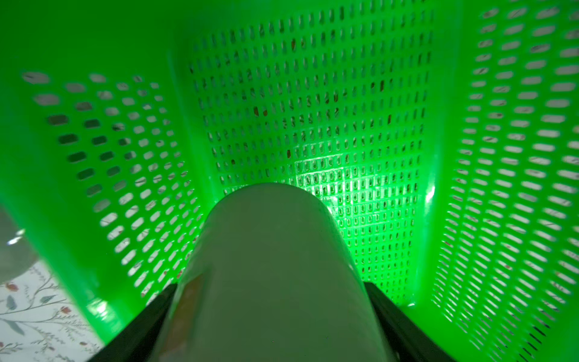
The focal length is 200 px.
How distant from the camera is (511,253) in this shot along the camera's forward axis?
141 millimetres

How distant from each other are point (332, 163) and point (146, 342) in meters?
0.153

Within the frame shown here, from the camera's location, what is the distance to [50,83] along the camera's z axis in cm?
7.8

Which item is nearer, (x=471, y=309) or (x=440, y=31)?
(x=440, y=31)

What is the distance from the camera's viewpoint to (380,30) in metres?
0.138

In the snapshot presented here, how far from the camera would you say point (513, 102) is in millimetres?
127

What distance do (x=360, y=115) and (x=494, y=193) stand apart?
109mm

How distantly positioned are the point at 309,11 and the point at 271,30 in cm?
2.7

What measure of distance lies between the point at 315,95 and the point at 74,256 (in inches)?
6.33

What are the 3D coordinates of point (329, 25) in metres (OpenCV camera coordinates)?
(0.036, -0.097, 0.136)

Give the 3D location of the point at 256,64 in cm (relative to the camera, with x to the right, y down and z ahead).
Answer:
(-1.4, -7.7, 14.5)

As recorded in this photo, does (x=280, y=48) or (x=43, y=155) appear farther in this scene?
(x=280, y=48)

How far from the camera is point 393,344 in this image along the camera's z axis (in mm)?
66

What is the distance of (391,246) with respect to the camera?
20.4 cm

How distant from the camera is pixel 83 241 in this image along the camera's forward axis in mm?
89

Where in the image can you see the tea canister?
(275, 250)

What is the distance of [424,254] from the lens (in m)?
0.207

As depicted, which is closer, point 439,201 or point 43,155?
point 43,155
